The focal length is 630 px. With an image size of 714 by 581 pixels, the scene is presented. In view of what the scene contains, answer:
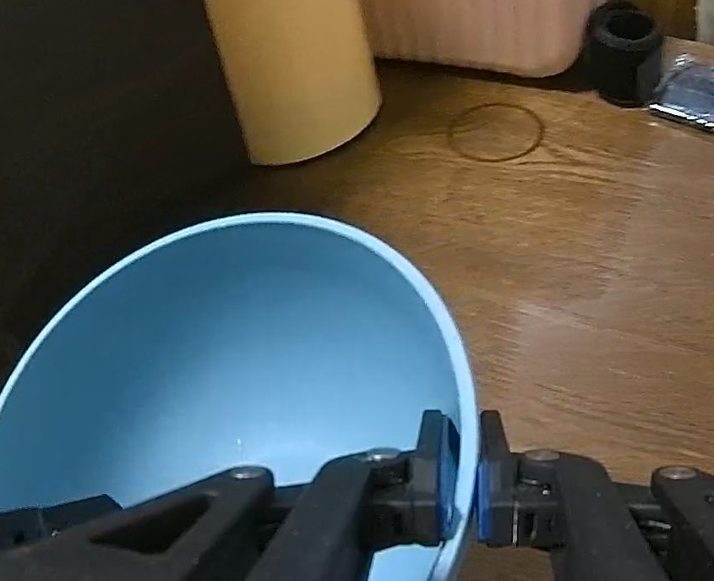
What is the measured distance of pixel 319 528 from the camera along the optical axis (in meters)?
0.076

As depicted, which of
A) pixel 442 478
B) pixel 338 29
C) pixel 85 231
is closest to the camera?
pixel 442 478

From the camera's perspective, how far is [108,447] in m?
0.191

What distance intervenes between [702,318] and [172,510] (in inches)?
13.98

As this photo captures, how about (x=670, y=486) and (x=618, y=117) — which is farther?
(x=618, y=117)

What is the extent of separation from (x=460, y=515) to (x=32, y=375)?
0.136m

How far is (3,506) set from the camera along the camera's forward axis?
0.156 metres

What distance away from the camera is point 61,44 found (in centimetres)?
28.5

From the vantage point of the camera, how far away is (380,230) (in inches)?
17.71

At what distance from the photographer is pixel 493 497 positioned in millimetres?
96

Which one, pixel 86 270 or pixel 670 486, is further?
pixel 86 270

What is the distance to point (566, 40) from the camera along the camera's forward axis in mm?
468

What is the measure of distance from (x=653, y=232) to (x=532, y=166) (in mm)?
110

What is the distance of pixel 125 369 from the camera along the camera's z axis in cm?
19.6

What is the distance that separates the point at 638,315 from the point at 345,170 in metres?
0.259

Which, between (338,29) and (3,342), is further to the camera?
(338,29)

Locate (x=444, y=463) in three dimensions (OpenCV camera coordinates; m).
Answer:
(0.015, 0.032, 0.111)

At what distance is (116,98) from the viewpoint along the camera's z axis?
1.111 ft

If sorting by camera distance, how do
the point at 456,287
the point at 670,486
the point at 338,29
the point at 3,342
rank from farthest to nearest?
the point at 338,29 → the point at 456,287 → the point at 3,342 → the point at 670,486

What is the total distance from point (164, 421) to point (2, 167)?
0.525ft

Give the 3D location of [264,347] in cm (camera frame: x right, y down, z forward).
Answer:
(-3.0, 1.8, 20.3)

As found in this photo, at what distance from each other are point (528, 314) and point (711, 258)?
13.4 cm

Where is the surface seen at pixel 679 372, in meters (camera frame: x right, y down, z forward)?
(0.185, 0.049, 0.327)
